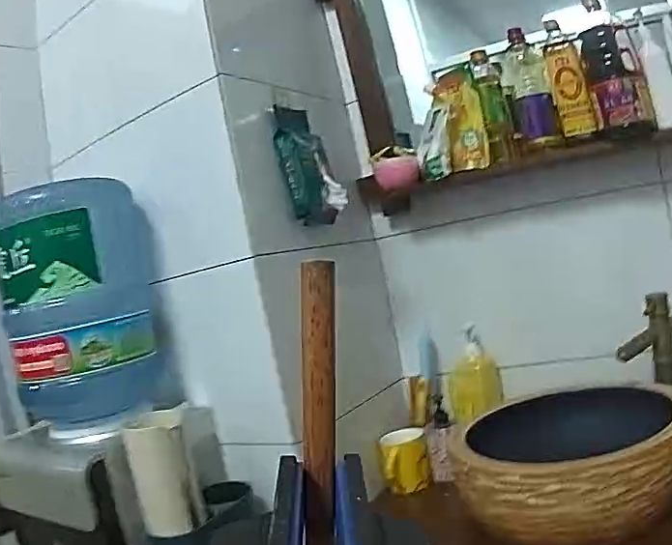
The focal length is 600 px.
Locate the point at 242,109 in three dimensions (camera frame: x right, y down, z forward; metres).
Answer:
(-0.151, -0.267, 0.941)

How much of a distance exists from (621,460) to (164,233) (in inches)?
31.12

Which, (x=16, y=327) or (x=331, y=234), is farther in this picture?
(x=331, y=234)

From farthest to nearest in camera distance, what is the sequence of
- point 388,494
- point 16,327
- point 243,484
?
1. point 388,494
2. point 243,484
3. point 16,327

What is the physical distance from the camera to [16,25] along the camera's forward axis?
1.119 m

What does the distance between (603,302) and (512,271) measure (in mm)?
186

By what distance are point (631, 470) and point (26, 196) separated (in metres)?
0.935

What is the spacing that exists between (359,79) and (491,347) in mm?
606

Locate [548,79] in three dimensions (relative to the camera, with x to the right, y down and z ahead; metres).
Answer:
(0.368, -0.339, 0.952)

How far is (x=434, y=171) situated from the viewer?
1.069 m

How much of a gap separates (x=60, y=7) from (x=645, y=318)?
1.343 metres

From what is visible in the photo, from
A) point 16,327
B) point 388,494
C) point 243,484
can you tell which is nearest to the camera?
point 16,327

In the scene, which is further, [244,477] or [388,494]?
[388,494]

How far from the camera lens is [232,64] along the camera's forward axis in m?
0.938

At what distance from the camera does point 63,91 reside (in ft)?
3.671

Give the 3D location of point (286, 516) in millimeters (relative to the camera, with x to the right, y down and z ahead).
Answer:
(-9, 43, 99)

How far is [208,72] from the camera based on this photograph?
911mm

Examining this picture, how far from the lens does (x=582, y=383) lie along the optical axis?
3.446 feet

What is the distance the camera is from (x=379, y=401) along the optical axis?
114.2 cm

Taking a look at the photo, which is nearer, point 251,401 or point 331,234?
point 251,401

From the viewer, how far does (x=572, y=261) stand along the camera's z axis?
1.044 m

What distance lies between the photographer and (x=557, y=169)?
3.422 ft

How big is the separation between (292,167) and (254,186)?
0.083 meters
